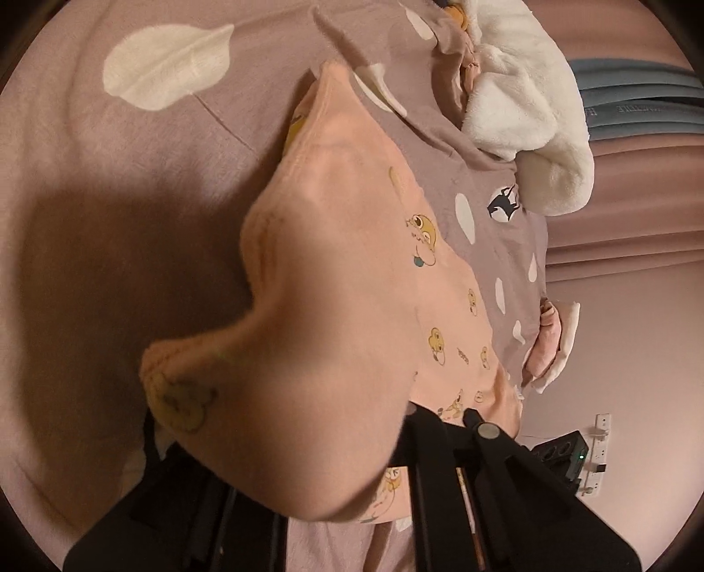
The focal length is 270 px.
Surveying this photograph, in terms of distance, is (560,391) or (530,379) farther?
(560,391)

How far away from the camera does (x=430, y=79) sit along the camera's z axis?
10.48 inches

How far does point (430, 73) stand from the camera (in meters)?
0.26

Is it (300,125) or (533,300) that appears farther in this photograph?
(533,300)

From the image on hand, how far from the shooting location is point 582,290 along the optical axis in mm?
1150

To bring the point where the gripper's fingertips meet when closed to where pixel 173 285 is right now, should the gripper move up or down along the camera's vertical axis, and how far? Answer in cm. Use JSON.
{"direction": "up", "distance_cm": 3.5}

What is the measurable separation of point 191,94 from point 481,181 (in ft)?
1.28

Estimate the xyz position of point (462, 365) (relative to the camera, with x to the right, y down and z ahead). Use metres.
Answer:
(0.090, 0.064, 0.201)

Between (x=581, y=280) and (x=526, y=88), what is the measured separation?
4.891 feet

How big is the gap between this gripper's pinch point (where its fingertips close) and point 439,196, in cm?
18.8

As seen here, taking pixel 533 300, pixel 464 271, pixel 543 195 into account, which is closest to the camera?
pixel 464 271

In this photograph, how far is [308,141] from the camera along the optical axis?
0.302ft

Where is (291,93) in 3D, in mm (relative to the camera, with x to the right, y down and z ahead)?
(-31, -98, 109)

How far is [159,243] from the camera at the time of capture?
2.61 inches

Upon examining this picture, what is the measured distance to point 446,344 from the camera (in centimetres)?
18.3

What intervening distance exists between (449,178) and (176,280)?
11.18 inches

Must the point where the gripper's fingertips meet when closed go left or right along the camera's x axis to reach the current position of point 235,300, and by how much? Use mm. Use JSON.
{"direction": "left", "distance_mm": 39}

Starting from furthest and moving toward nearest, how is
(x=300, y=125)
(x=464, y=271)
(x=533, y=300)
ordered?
(x=533, y=300) > (x=464, y=271) > (x=300, y=125)

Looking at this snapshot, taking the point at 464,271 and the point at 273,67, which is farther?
the point at 464,271

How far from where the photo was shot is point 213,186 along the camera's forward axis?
8.1 cm

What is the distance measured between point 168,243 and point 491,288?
39.7 cm

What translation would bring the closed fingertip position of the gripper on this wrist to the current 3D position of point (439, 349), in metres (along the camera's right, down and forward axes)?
(0.060, 0.007, 0.044)

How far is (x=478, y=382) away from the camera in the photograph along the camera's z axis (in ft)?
0.74

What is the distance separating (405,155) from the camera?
20.2cm

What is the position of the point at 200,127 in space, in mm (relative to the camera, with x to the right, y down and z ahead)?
(-56, -59, 75)

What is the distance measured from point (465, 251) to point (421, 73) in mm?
225

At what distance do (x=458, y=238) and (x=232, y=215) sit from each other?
24.1cm
